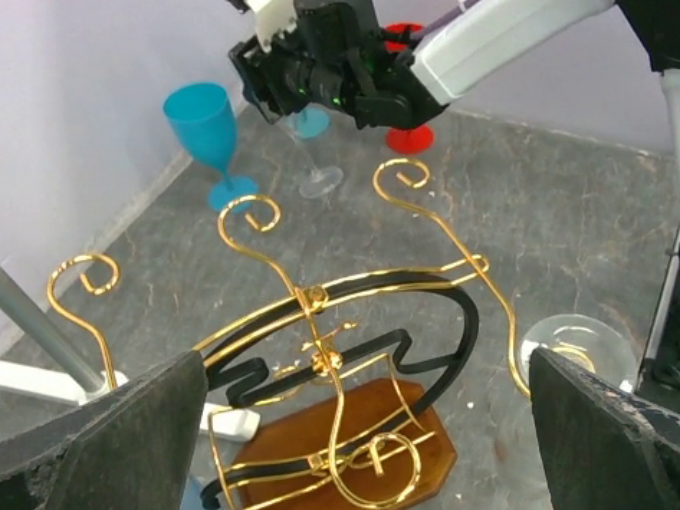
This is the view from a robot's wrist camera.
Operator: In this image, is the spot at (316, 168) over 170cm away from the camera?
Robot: No
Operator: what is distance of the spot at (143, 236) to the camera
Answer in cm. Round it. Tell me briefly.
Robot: 82cm or so.
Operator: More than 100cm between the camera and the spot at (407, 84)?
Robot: No
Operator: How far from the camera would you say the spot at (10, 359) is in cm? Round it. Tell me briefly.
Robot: 71cm from the camera.
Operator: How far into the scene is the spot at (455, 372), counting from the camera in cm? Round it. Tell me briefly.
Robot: 51cm from the camera.
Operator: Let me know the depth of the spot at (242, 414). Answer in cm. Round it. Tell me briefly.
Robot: 59cm from the camera.
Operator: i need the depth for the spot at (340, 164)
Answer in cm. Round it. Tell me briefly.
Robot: Roughly 86cm.
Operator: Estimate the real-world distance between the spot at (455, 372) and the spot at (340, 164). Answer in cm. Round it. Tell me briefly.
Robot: It comes to 44cm.
